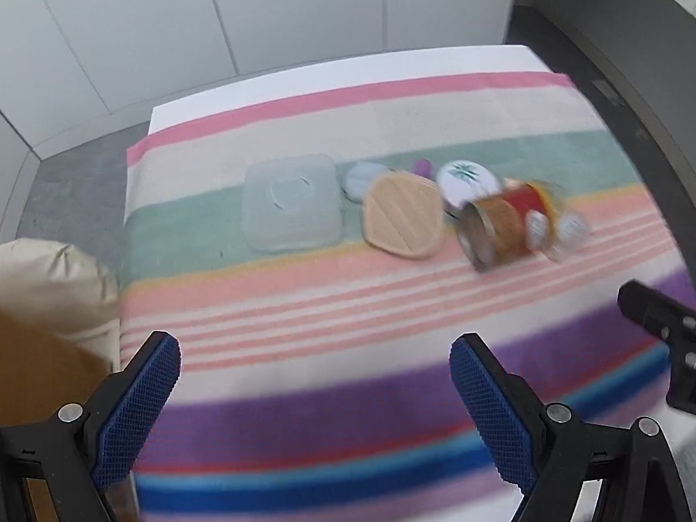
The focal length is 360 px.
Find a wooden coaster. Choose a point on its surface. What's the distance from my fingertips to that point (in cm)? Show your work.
Where the fingertips would meet: pixel (313, 332), depth ≈ 13.1 cm
Wooden coaster: pixel (402, 215), depth ≈ 27.1 cm
Ahead = object depth - fingertip depth = 27.1 - 13.1 = 14.0 cm
Right of the fingertips ≈ 6.7 cm
Down from the fingertips ≈ -5.1 cm
Distance = sqrt(ahead^2 + right^2 + down^2) = sqrt(14.0^2 + 6.7^2 + (-5.1)^2) = 16.3 cm
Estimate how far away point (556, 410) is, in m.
0.067
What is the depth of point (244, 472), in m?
0.214
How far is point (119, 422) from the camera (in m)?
0.069
